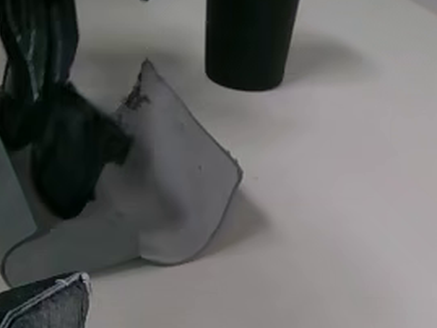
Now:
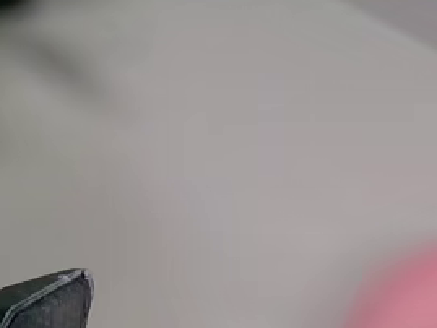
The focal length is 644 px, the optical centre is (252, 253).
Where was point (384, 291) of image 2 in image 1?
out of view
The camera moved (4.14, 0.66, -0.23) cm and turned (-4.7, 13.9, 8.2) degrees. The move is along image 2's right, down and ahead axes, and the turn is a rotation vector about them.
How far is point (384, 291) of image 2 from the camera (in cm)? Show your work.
Match in image 1: out of view, so can't triangulate
Depth ~ 29.8 cm
